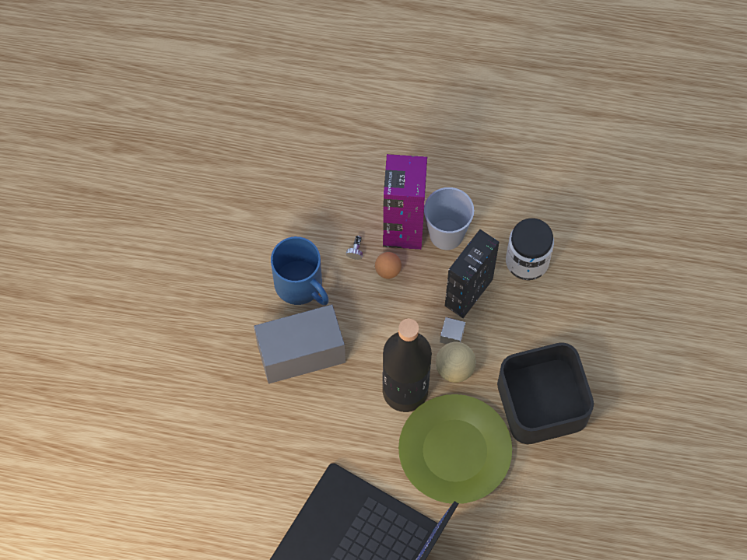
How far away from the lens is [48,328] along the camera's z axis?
9.663ft

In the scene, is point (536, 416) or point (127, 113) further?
point (127, 113)

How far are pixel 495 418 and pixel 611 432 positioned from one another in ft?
0.634

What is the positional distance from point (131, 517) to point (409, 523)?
44.8 centimetres

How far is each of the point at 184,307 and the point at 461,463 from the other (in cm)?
53.6

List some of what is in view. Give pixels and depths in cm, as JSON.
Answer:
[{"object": "box", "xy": [300, 344], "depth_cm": 283.8}, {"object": "jar", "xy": [530, 249], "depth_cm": 288.1}]

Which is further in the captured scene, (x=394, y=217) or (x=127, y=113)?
(x=127, y=113)

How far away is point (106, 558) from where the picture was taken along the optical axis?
2.801 meters

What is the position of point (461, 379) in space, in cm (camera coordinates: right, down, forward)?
(14.4, 16.4, 287.2)

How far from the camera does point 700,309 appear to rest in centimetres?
295.7

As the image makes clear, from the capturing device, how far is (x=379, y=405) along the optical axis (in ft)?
9.498

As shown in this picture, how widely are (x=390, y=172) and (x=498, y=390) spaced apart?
40.8 cm

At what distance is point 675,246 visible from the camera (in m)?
3.000

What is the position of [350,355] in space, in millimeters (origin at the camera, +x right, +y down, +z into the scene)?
(-38, 126, 2927)

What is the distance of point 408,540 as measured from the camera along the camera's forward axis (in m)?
2.799

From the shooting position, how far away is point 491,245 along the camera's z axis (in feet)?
9.247

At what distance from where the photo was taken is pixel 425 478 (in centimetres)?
283.8
